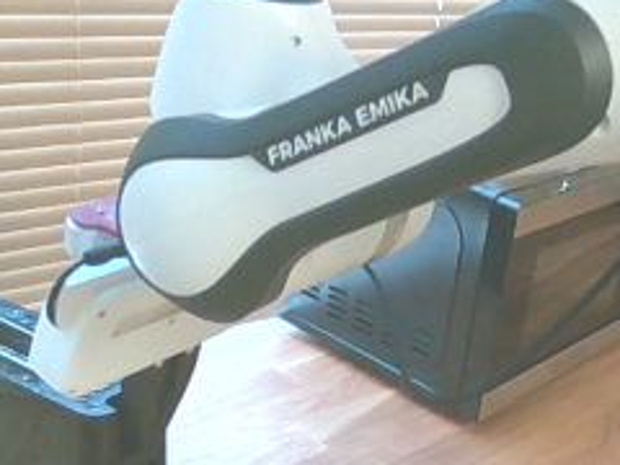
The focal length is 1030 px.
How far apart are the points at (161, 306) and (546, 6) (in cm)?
34.9
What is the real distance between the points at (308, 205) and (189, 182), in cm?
6.0
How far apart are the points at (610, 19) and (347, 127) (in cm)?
11.4
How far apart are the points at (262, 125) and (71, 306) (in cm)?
21.0
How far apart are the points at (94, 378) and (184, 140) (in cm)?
21.7
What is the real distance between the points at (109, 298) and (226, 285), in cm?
15.1
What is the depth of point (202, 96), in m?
0.557
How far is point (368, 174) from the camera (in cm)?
42.8
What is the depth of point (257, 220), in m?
0.456
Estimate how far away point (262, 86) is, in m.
0.555
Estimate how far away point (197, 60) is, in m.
0.550
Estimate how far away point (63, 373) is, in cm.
60.1
